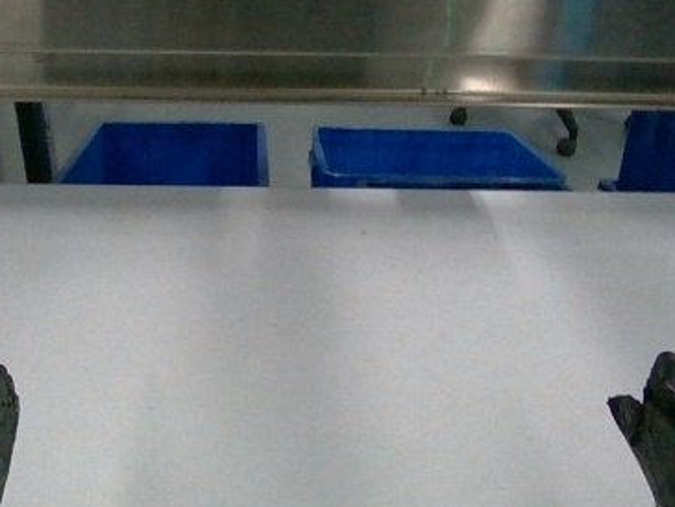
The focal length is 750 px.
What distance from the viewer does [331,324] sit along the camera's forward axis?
42.5 centimetres

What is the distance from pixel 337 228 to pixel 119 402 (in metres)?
0.20

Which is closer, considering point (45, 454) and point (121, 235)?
point (45, 454)

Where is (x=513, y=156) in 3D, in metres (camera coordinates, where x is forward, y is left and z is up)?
(1.515, -0.344, 0.193)

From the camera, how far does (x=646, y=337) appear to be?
1.445 feet

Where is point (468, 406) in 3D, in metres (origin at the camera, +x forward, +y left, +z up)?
(0.382, -0.064, -0.075)

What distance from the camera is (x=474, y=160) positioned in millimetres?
1575

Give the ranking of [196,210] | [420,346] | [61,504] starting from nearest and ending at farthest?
1. [61,504]
2. [420,346]
3. [196,210]

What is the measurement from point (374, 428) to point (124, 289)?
0.567 ft

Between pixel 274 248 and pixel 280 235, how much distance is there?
1.7 centimetres

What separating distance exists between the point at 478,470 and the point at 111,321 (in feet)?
0.68

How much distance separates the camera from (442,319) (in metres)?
0.44

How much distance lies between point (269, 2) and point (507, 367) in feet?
0.81

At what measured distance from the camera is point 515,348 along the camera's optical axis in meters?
0.42

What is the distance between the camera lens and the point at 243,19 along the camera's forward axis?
1.436ft

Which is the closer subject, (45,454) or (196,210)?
(45,454)

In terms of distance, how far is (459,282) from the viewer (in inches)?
18.54

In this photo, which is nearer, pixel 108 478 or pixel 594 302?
pixel 108 478

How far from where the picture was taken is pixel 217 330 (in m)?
0.41

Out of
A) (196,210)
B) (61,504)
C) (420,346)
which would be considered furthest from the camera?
(196,210)

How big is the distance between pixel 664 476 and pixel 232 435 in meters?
0.27

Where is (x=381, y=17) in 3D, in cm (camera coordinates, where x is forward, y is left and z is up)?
(44.9, -2.6, 14.2)

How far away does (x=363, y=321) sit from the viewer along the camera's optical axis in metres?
0.43
